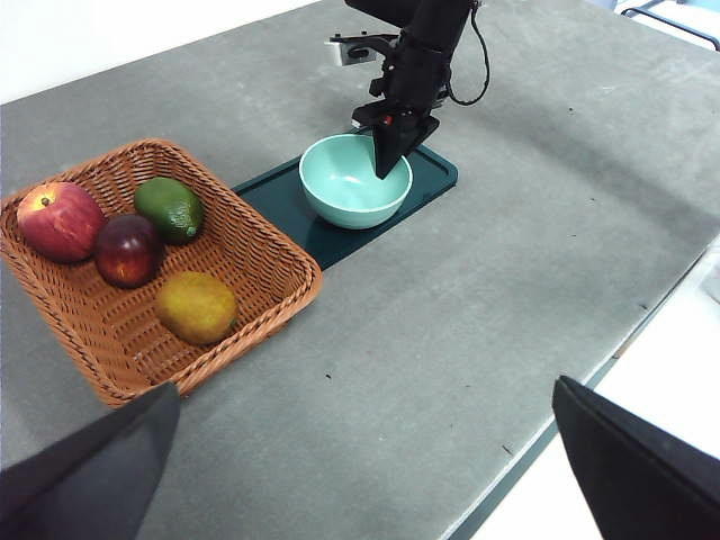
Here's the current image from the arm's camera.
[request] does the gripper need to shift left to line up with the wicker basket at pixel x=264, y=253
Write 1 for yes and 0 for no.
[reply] 1
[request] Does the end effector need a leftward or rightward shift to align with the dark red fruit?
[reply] left
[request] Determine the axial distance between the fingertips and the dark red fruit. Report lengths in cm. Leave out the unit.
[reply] 33.0
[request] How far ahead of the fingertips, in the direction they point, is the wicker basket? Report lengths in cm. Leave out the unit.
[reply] 34.9
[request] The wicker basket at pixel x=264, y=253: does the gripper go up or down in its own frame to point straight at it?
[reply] down
